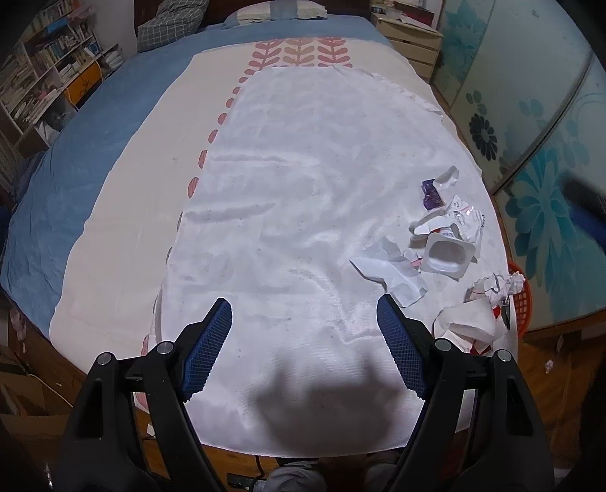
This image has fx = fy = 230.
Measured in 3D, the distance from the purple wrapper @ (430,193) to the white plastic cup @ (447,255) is one hundred millimetres.
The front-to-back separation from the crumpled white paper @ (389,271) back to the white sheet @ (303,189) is sixty-eight millimetres.
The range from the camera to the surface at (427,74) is one thousand ninety-six millimetres.
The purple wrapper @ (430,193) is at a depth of two hundred ninety-two millimetres.
